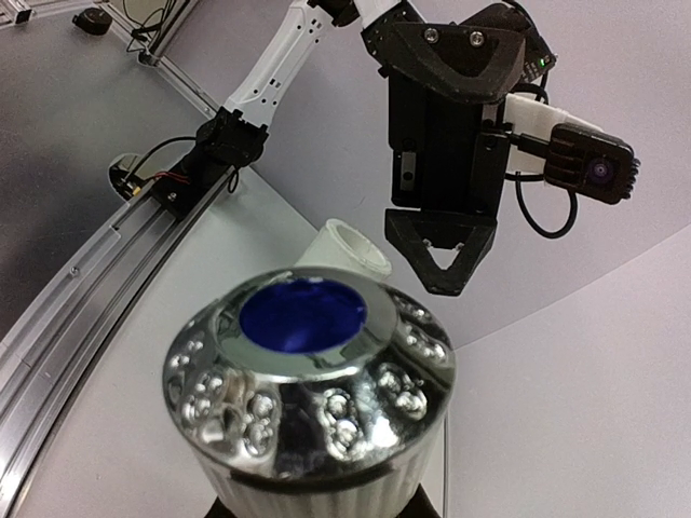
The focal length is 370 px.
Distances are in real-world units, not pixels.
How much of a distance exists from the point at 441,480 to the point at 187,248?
0.698 m

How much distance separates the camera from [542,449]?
2.100 feet

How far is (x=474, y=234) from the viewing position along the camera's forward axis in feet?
0.638

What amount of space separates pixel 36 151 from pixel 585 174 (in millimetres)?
579

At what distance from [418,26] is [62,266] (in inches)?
16.86

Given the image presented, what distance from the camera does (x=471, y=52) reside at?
144 millimetres

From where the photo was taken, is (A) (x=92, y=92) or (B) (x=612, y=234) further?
(B) (x=612, y=234)

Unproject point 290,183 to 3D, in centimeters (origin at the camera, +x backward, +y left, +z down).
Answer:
(-77.4, 9.9, -16.1)

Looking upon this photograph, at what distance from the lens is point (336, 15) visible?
1.464 ft

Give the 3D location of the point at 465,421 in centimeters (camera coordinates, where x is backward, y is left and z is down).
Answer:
(-83.3, -32.0, 40.4)

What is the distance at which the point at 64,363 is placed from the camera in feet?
1.012

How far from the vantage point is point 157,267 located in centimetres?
47.0

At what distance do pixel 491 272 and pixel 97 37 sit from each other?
40.00 inches

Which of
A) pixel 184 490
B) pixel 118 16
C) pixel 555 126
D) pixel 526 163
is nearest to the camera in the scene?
pixel 555 126

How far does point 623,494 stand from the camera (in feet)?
1.464

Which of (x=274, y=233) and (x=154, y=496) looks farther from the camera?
(x=274, y=233)

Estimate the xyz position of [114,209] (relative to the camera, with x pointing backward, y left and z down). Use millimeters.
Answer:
(-443, 304, -68)

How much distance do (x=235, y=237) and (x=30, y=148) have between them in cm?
36.3

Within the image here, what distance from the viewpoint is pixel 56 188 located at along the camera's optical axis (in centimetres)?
37.9

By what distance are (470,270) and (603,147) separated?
102 mm

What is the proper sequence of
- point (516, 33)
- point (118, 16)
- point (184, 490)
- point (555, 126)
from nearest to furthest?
point (516, 33), point (555, 126), point (184, 490), point (118, 16)

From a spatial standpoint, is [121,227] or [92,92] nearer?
[121,227]

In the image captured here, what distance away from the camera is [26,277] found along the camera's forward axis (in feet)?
1.011
